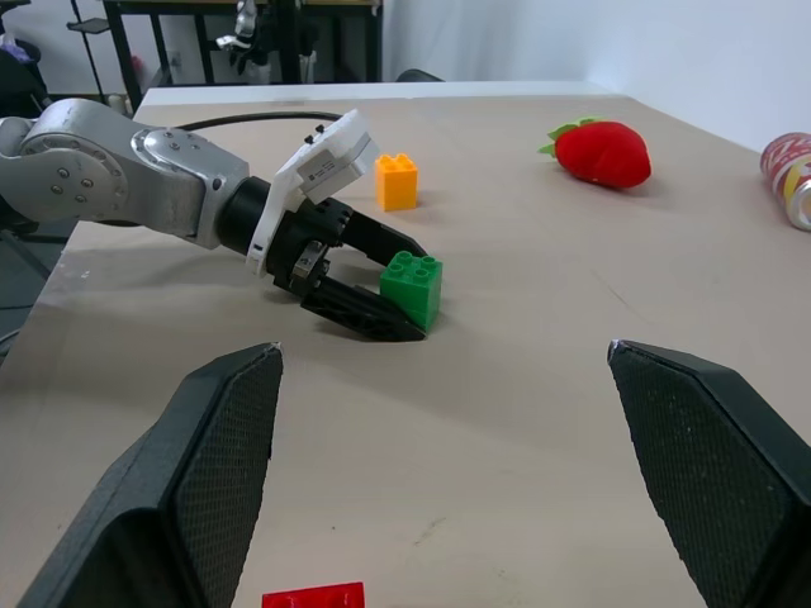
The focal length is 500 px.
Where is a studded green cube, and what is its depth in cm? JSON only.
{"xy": [412, 279], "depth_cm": 28.9}
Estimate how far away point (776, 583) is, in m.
0.061
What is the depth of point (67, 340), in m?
0.288
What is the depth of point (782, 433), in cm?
6.5
